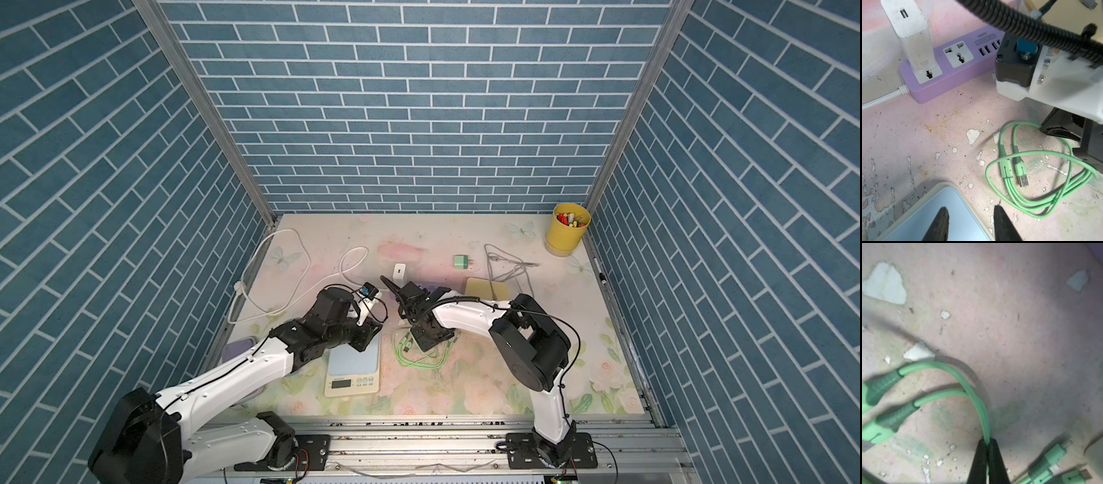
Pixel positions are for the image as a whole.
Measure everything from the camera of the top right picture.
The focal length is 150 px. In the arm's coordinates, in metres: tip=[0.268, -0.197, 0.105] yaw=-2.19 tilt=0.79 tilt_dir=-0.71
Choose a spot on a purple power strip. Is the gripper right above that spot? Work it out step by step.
Purple power strip: at (947, 75)
Spot straight below the gripper: (964, 193)
Offset right in the image ≈ -0.026 m
Offset up in the image ≈ 0.136 m
Image right, in the arm's axes = (cos(yaw), sin(yaw)) = (cos(-2.19), sin(-2.19)) = (-0.580, -0.814)
Image up, in the arm's axes = (-sin(yaw), cos(yaw)) = (0.814, -0.580)
Move = offset right · image right + offset up · image up = -0.026 · (-0.580, -0.814) + 0.136 · (0.814, -0.580) = (0.126, -0.058) m
Target = tip + move = (0.268, -0.197) + (0.126, -0.058) = (0.394, -0.255) m
Length of the move = √(0.126² + (-0.058)²) = 0.139 m
Lined up (within 0.02 m)? 0.139 ≥ 0.02, so no
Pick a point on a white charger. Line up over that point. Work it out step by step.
White charger: at (911, 30)
Spot straight below the gripper: (964, 193)
Offset right in the image ≈ -0.059 m
Offset up in the image ≈ 0.148 m
Image right, in the arm's axes = (cos(yaw), sin(yaw)) = (cos(-2.19), sin(-2.19)) = (-0.580, -0.814)
Image up, in the arm's axes = (-sin(yaw), cos(yaw)) = (0.814, -0.580)
Move = offset right · image right + offset up · image up = -0.059 · (-0.580, -0.814) + 0.148 · (0.814, -0.580) = (0.155, -0.038) m
Target = tip + move = (0.268, -0.197) + (0.155, -0.038) = (0.423, -0.235) m
Length of the move = √(0.155² + (-0.038)²) = 0.160 m
Lined up already (within 0.02 m)? 0.160 ≥ 0.02, so no
